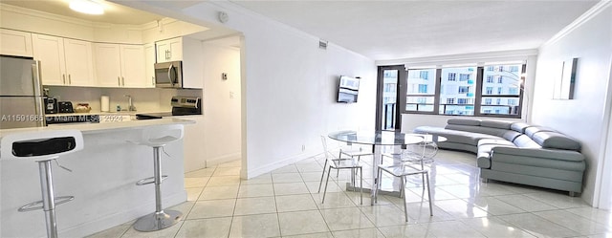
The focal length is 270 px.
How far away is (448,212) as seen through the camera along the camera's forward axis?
8.93ft

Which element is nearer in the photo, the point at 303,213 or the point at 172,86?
the point at 303,213

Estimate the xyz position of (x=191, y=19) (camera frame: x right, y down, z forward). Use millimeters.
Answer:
(-1273, -1108, 2973)

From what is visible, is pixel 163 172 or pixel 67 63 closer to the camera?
pixel 163 172

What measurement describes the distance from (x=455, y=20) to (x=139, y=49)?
16.1 ft

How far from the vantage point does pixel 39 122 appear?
3299 mm

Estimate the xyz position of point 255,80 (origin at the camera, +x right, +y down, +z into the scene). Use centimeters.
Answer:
(-69, -53, 367)

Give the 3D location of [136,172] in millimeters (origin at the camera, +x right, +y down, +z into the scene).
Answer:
(-1601, 505, 2518)

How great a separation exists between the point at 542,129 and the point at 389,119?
3.88 metres

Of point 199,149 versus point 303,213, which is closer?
point 303,213

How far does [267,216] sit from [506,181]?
10.5 ft

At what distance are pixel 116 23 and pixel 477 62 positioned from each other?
24.1 feet

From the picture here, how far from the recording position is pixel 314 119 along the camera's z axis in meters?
5.02

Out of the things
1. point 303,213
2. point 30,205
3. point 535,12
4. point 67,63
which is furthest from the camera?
point 67,63

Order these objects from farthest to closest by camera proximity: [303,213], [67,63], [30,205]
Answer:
[67,63] → [303,213] → [30,205]

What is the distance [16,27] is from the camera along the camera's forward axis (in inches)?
138

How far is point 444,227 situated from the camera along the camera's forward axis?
7.96 ft

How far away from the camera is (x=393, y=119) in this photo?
25.3 ft

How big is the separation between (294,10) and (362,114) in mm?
4235

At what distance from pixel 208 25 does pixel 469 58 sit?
593cm

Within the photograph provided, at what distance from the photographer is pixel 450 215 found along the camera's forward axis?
266 centimetres

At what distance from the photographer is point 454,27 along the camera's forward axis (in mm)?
3984

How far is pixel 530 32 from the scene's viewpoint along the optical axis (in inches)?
168
